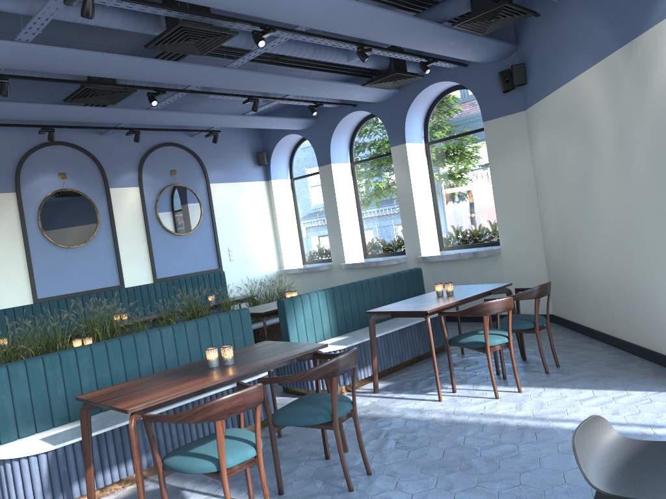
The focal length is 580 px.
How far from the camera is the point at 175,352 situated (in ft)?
15.2

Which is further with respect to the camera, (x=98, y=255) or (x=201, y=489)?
(x=98, y=255)

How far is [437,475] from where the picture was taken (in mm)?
3376

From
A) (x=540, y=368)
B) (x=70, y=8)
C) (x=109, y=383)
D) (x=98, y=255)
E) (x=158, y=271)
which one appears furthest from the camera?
(x=158, y=271)

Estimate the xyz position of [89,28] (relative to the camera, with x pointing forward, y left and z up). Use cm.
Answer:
(582, 246, 223)

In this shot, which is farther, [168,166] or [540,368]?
[168,166]

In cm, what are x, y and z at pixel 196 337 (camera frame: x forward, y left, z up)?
(476, 113, -73)

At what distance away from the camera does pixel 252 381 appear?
462 centimetres

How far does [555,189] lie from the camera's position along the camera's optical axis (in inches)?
259

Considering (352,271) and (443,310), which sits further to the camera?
(352,271)

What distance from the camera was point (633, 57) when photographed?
4621 mm

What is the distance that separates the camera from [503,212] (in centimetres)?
757

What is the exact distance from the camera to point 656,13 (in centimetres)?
424

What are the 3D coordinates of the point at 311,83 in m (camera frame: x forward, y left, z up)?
(7.30, 0.28, 2.10)

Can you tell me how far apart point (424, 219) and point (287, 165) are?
3.48 metres

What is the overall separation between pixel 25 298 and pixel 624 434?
7321mm

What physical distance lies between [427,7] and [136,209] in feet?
17.4

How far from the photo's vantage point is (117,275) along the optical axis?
871 centimetres

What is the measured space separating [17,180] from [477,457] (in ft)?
23.2

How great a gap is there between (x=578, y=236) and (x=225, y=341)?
3860 mm

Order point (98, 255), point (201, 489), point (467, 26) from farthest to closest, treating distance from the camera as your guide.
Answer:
1. point (98, 255)
2. point (467, 26)
3. point (201, 489)

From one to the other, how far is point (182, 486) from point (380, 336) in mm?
2565

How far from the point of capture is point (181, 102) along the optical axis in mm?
9068
